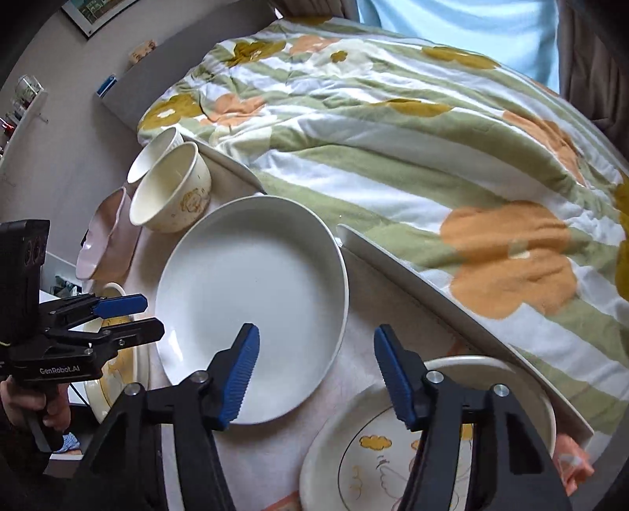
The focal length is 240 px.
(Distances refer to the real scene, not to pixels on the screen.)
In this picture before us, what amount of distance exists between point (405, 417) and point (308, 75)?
35.67 inches

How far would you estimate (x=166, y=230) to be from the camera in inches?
8.97

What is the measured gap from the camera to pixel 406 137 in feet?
1.21

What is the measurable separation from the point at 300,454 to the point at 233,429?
6.1 cm

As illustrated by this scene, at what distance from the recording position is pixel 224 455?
6.02 inches

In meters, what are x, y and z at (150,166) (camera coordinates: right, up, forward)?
(-0.282, 0.175, 0.314)

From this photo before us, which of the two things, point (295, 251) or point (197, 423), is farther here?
point (295, 251)

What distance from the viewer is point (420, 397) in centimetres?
6.7

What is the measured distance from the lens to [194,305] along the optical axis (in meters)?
0.21

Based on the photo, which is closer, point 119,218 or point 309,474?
point 309,474

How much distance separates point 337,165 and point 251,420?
1.446 ft

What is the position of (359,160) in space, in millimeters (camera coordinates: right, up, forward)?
(85, 207, 426)

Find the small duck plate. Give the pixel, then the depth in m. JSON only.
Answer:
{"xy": [354, 464], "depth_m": 0.127}

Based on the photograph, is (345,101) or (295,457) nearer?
(295,457)

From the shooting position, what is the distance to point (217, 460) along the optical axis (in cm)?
4.5

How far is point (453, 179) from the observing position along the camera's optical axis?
359 mm

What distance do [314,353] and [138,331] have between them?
0.426 ft

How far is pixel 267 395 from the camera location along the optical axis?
0.526 feet
